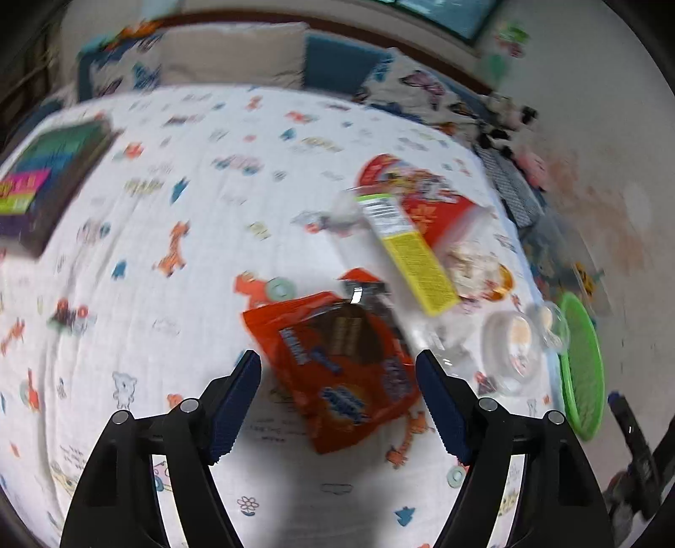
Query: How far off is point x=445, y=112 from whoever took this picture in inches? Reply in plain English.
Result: It's about 34.5 inches away.
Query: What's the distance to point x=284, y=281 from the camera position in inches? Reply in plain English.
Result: Estimated at 7.6 inches.
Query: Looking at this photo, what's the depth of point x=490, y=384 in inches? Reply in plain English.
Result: About 8.0 inches.
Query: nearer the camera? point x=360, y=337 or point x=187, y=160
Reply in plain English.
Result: Looks like point x=360, y=337.
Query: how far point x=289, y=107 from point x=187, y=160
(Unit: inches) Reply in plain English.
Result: Close to 7.7 inches.
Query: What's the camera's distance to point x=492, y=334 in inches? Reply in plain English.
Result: About 8.7 inches from the camera.
